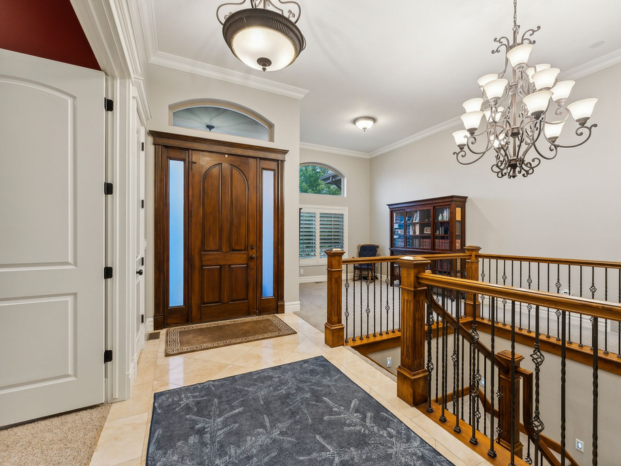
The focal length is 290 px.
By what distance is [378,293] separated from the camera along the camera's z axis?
19.1 feet

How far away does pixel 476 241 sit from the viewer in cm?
530

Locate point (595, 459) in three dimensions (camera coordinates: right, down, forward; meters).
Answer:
(1.25, 0.99, 1.23)

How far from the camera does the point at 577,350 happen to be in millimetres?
3098

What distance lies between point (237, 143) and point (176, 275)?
1949 mm

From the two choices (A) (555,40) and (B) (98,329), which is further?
(A) (555,40)

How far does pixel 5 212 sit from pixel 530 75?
4.25 m

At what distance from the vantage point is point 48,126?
1.94 metres

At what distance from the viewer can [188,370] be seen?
265 cm

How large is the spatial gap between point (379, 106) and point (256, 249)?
10.8ft

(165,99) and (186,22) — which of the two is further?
(165,99)

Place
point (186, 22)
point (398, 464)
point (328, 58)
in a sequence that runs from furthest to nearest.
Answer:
point (328, 58)
point (186, 22)
point (398, 464)

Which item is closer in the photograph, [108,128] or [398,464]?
[398,464]

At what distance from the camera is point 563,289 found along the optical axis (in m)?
4.03

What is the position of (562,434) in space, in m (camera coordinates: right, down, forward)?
(1.23, 0.98, 1.38)

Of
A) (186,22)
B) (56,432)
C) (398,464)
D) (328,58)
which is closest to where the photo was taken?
(398,464)

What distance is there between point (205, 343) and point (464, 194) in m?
5.10

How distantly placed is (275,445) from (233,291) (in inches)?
99.2

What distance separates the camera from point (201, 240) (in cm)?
388

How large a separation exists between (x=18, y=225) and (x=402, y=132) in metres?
6.34

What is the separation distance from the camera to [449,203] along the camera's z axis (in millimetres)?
5422

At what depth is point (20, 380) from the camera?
1898mm

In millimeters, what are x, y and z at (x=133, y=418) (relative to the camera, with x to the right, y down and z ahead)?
(-1192, 1256, 1991)
